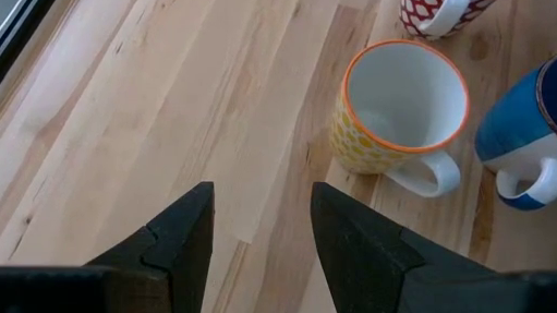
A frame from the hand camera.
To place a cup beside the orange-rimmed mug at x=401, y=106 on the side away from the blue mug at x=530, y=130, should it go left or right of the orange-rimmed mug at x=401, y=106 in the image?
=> left
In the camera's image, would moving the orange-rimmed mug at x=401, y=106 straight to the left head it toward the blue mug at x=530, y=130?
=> no
